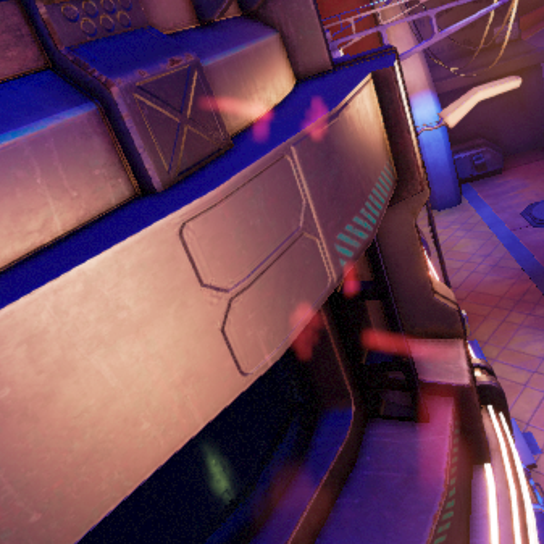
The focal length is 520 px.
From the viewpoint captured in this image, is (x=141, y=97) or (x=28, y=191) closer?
(x=28, y=191)

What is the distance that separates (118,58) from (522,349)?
11.6 metres

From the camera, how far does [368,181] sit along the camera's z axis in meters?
2.44

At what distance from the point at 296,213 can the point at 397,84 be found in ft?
4.11

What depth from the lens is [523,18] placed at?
45.6 metres

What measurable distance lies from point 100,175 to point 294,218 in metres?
0.69

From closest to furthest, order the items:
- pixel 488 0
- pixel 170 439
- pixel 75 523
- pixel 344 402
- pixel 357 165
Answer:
pixel 75 523
pixel 170 439
pixel 357 165
pixel 344 402
pixel 488 0

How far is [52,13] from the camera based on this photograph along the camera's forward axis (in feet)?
5.40

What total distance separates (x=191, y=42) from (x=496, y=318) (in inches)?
473

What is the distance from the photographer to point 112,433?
151cm

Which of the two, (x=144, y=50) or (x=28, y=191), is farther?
(x=144, y=50)

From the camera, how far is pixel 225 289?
1.67 meters

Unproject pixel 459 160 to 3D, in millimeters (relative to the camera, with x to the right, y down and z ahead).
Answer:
(7357, -4410, 19279)

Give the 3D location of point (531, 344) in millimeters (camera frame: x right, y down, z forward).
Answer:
(5808, 1559, 11335)

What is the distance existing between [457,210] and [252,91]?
17123 millimetres

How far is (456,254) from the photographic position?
15.6 metres

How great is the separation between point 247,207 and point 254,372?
55cm

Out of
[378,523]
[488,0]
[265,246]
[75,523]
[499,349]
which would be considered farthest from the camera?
[488,0]

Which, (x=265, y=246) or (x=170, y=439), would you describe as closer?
(x=170, y=439)

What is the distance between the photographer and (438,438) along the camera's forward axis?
135 inches

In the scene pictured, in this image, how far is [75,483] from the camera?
1.47m

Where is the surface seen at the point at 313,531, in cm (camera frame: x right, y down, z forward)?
(25, 139, 301)

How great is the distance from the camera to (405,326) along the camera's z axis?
13.3 feet
